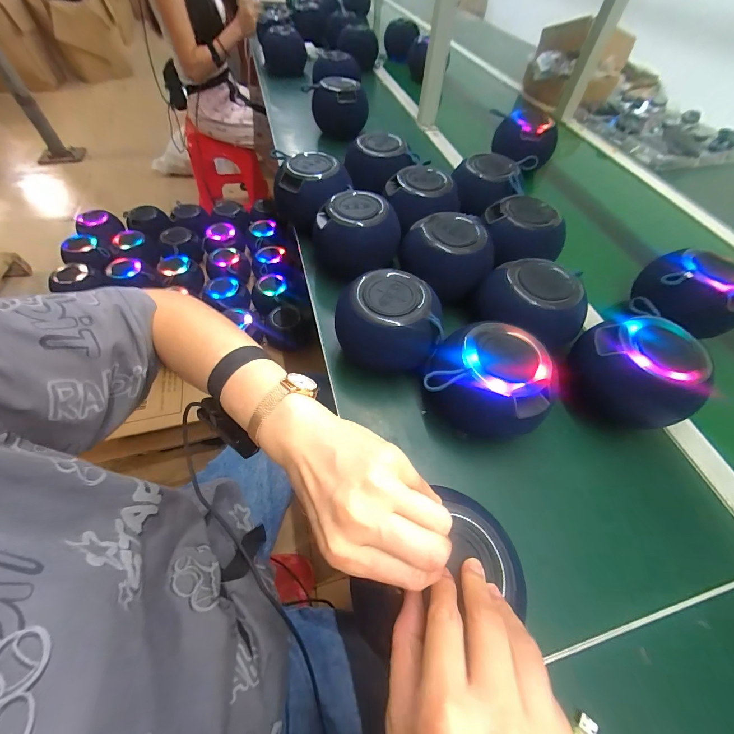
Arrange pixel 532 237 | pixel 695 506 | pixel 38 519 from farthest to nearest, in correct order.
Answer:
1. pixel 532 237
2. pixel 695 506
3. pixel 38 519

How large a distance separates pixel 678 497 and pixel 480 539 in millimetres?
297

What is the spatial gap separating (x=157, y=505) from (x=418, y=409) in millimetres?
299

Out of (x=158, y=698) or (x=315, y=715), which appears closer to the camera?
(x=158, y=698)

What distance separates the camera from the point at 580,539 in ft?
1.107

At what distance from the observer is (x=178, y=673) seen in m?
0.254

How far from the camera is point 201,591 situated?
0.314 m

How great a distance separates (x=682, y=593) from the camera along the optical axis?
0.312 metres

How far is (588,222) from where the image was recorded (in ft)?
3.126

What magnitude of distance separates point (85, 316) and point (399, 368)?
1.011 feet

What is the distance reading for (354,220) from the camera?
1.493 feet

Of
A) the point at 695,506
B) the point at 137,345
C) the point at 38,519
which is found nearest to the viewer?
the point at 38,519

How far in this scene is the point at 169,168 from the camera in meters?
2.020

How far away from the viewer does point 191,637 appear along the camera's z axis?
279mm

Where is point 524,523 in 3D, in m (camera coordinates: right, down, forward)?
(0.162, 0.161, 0.333)

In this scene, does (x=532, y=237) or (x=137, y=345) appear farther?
(x=532, y=237)

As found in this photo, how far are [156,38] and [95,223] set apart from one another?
2.514 ft

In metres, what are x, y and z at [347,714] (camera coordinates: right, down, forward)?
(-0.024, 0.423, 0.393)

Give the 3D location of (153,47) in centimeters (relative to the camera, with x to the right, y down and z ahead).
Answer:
(-82.0, -122.9, 124.1)

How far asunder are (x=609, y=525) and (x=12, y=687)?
0.475 meters

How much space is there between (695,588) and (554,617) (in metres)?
0.152

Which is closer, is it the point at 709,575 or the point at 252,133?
the point at 709,575

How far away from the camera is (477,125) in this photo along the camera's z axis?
3.464ft
